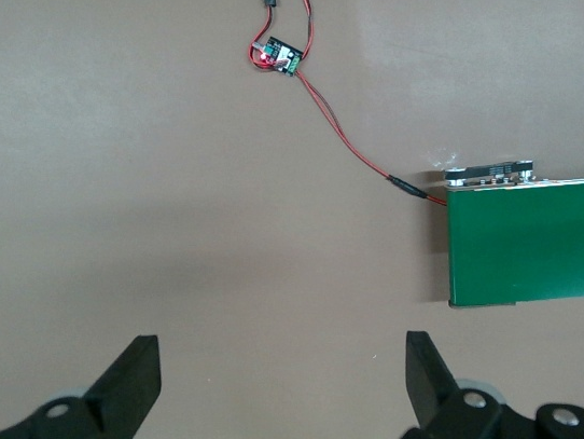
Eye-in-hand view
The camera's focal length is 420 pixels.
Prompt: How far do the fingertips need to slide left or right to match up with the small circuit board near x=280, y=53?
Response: Roughly 3.1 cm left.

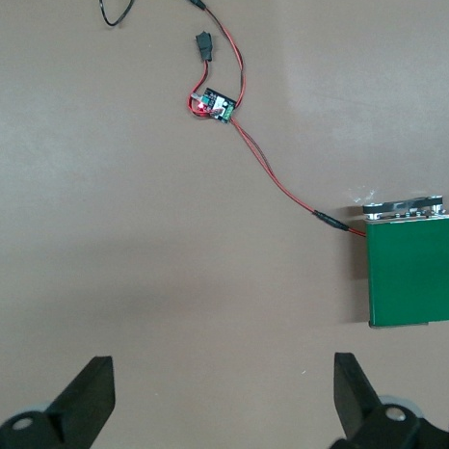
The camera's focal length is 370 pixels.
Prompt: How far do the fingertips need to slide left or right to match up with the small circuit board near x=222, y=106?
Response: Roughly 3.1 cm left.

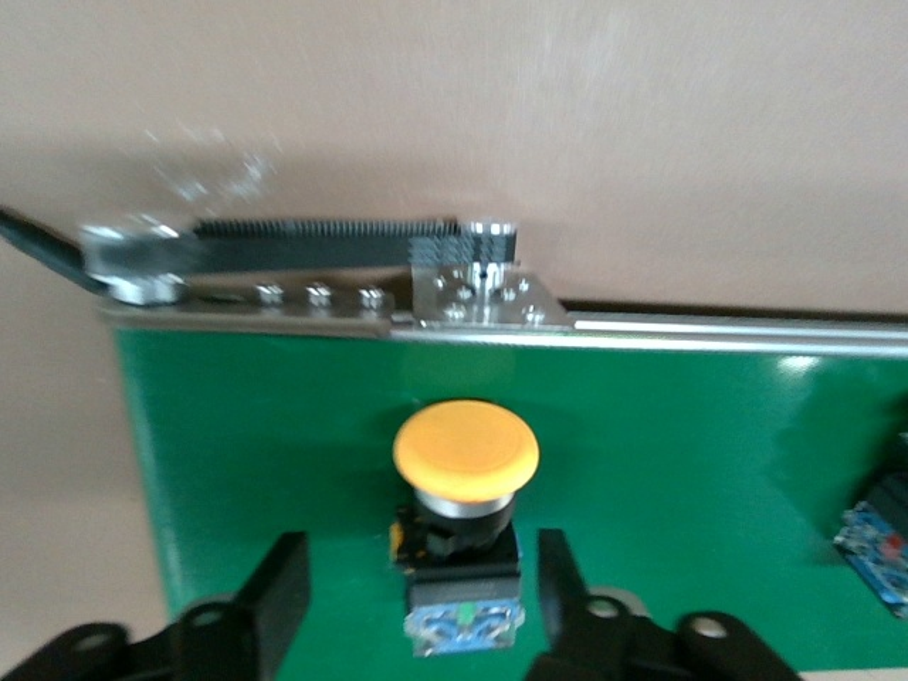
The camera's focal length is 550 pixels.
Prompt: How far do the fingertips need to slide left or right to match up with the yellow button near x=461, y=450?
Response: Roughly 1.1 cm right.

